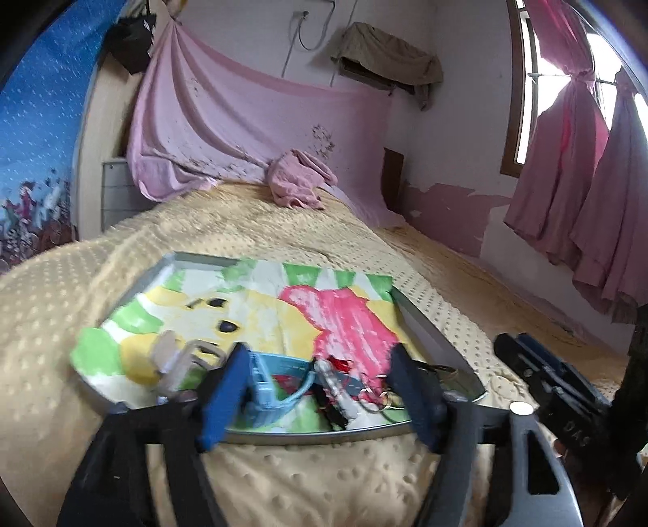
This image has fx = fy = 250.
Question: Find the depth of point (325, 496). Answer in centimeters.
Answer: 11.0cm

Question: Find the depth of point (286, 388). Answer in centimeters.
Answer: 19.3cm

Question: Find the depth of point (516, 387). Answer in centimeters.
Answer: 24.5cm

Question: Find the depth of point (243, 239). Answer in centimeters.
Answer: 48.9cm

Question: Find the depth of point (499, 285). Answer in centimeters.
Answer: 82.6cm

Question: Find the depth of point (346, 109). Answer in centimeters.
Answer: 140.6cm

